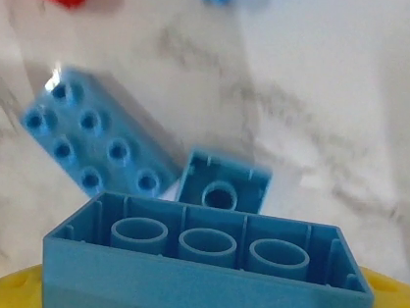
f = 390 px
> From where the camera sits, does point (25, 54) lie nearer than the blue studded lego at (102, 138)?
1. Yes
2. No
2. No
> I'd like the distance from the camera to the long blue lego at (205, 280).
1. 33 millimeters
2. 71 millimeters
2. 71 millimeters
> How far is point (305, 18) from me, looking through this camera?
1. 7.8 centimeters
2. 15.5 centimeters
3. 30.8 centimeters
2. 15.5 centimeters
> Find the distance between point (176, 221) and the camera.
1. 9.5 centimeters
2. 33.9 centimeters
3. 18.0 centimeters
1. 9.5 centimeters
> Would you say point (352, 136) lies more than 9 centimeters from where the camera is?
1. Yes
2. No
1. Yes
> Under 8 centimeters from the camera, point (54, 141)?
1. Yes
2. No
2. No
